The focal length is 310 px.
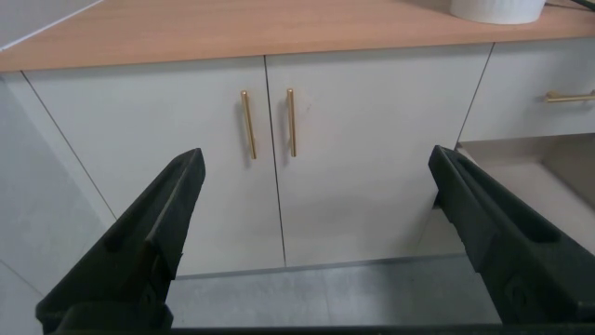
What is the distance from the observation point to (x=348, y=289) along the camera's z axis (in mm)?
997

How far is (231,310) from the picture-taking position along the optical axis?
0.962 m

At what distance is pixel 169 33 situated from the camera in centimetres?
55.0

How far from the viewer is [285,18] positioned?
61.3 cm

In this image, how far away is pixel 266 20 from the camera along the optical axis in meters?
0.604

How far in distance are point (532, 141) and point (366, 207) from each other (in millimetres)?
471

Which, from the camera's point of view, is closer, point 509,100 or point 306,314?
point 509,100

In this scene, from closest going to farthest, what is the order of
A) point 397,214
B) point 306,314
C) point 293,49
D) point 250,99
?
point 293,49
point 250,99
point 397,214
point 306,314

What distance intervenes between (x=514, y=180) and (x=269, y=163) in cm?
64.4

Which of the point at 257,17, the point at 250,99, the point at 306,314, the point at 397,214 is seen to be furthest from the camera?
the point at 306,314

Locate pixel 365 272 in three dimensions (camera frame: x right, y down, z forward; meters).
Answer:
(0.235, 0.345, 1.038)

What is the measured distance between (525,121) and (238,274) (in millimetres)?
904

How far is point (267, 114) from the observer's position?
57.6cm

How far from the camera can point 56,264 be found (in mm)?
586

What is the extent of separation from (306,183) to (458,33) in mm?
407

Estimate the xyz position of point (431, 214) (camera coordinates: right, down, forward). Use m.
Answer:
(0.361, 0.118, 0.817)

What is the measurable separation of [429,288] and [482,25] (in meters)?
0.792

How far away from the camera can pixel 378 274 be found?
3.376ft

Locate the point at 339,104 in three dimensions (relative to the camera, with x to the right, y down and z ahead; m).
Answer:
(0.081, -0.122, 0.574)

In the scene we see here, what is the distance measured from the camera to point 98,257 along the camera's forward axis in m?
0.074

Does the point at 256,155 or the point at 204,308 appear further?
the point at 204,308

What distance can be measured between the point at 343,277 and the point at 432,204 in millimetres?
408
